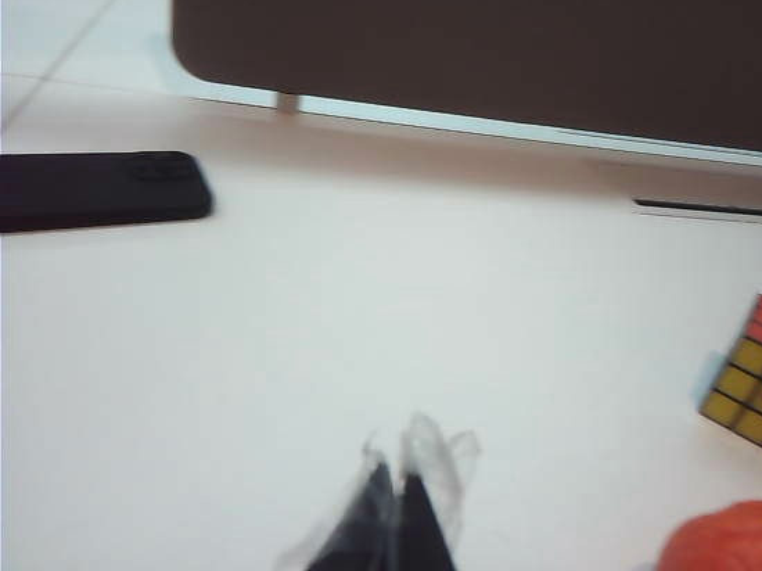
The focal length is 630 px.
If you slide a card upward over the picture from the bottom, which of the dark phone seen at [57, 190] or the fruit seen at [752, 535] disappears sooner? The fruit.
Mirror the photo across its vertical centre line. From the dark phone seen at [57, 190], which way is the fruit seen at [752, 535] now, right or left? Left.
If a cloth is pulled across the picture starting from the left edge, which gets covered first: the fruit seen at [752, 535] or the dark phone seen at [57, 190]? The dark phone.
